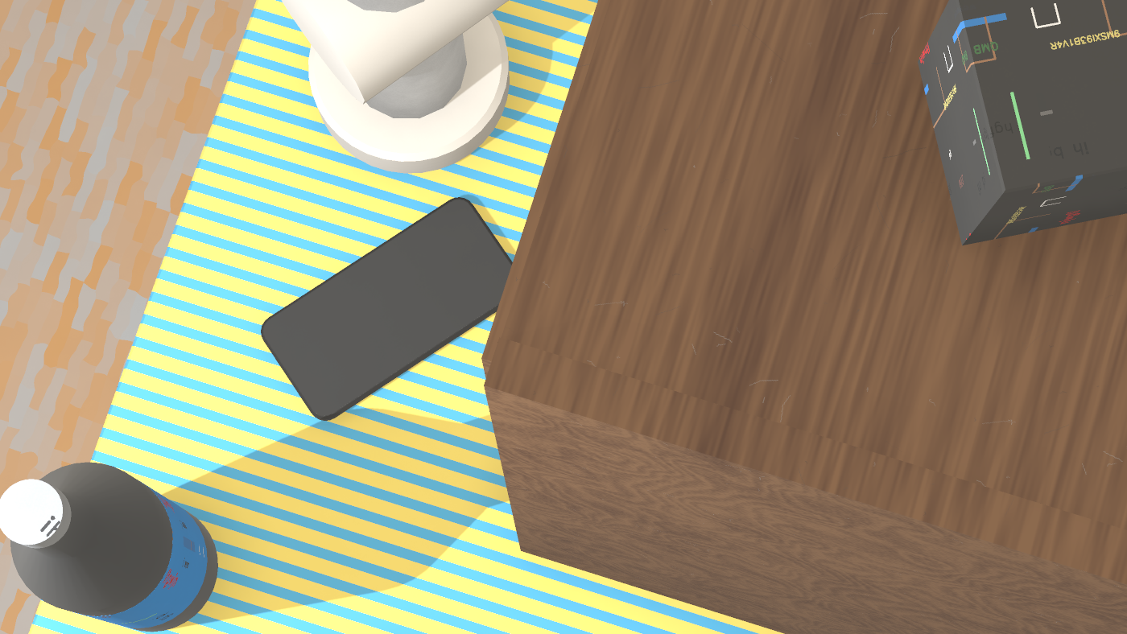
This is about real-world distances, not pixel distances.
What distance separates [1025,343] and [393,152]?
648 mm

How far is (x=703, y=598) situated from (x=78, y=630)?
1.213 feet

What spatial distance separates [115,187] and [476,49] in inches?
29.62

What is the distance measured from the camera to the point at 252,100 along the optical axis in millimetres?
1330

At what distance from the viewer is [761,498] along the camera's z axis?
0.750 meters

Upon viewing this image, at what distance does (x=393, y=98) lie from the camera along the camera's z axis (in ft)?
4.109

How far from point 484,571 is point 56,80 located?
90.3cm

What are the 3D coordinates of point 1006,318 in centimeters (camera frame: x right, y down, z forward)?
(14.4, 0.0, 70.1)

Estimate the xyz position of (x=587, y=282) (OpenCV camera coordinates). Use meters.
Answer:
(0.008, -0.011, 0.704)

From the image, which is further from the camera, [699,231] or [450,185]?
[450,185]

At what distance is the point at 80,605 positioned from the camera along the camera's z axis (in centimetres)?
107.8

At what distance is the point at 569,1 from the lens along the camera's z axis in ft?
4.405

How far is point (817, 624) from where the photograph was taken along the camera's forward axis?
3.758 feet

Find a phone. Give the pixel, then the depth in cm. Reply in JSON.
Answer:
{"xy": [390, 309], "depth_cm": 129.6}

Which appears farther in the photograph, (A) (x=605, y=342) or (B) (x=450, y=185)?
(B) (x=450, y=185)

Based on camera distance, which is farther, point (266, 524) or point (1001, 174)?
point (266, 524)

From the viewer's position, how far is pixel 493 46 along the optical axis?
1.300 m

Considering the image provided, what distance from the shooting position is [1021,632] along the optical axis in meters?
0.897
